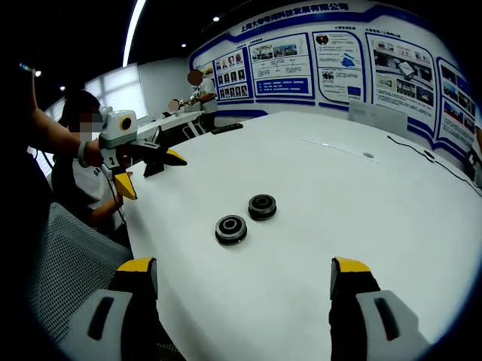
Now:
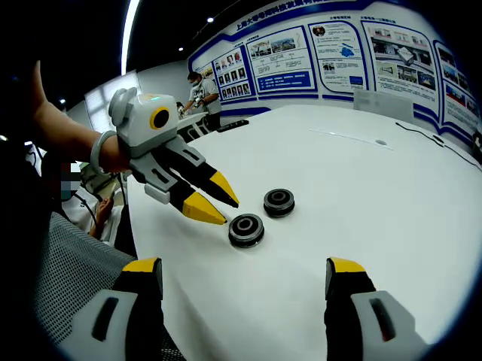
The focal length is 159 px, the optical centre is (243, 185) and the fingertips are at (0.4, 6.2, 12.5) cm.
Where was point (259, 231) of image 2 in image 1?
[242, 230]
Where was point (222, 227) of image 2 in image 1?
[209, 225]
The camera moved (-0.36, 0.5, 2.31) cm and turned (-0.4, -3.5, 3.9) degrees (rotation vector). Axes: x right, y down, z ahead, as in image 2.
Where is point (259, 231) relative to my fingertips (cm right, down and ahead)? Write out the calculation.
In image 1: (242, 230)
Lens distortion: small
With the camera's turn undone = (242, 230) rotated by (0.4, 3.5, -3.9) degrees = (255, 229)
Parallax in x = 255 − 259 = -4 px, too small to triangulate
Estimated depth ≈ 17.4 cm
Right of the camera = (x − centre x) × depth ÷ focal length = (259 − 243) × 17.4 ÷ 159 = 1.8 cm
Down from the camera = (y − centre y) × depth ÷ focal length = (231 − 185) × 17.4 ÷ 159 = 5.0 cm
From the fingertips = (right, down, depth) − fingertips = (1.8, 5.0, 17.4) − (0.4, 6.2, 12.5) = (1.4, -1.2, 4.9) cm
Between the fingers? no
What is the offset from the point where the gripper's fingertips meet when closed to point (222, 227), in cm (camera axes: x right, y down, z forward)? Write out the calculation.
In image 1: (209, 225)
Lens distortion: small
With the camera's turn undone = (209, 225) rotated by (0.4, 3.5, -3.9) degrees = (222, 225)
Parallax in y = 225 − 227 = -2 px, too small to triangulate
Estimated depth ≈ 21.3 cm
Right of the camera ≈ -2.9 cm
Down from the camera ≈ 5.8 cm
From the fingertips = (right, down, depth) − fingertips = (-2.9, 5.8, 21.3) − (0.4, 6.2, 12.5) = (-3.3, -0.4, 8.8) cm
Between the fingers? no
